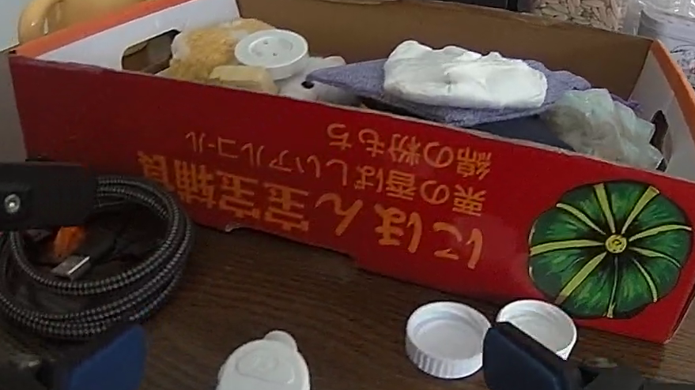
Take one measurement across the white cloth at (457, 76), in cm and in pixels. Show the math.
Real size ≈ 7.3 cm
Edges: (384, 67), (546, 89)
Apparent size = √((546 − 384)² + (89 − 67)²) = 163 px
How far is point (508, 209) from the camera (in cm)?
19.7
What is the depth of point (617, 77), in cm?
36.1
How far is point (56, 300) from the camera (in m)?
0.216
